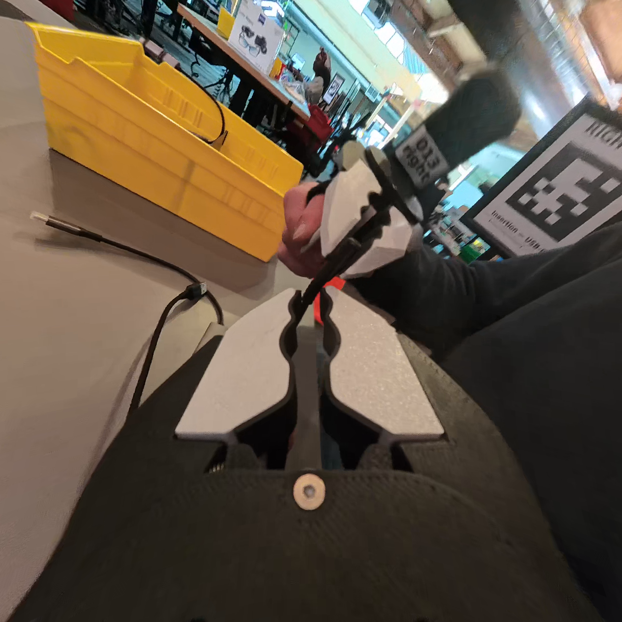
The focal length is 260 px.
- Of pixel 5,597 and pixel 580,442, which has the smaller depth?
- Pixel 5,597
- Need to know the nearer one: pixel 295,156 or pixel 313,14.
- Pixel 295,156
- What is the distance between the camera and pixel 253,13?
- About 1.39 meters
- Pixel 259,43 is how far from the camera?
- About 1.45 meters
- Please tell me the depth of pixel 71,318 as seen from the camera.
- About 0.19 meters
